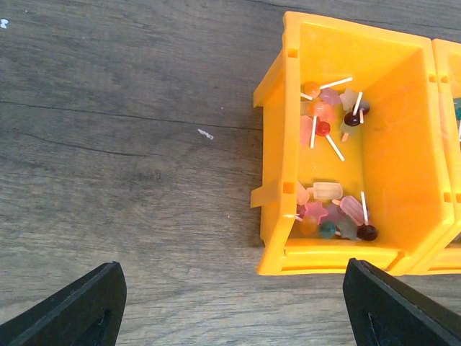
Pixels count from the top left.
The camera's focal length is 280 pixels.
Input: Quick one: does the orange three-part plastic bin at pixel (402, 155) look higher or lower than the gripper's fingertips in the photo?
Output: higher
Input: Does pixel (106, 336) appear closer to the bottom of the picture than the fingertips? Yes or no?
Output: yes
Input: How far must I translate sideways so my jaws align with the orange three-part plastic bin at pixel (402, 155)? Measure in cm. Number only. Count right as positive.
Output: +13.3
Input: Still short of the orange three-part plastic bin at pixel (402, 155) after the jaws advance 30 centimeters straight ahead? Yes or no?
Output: no
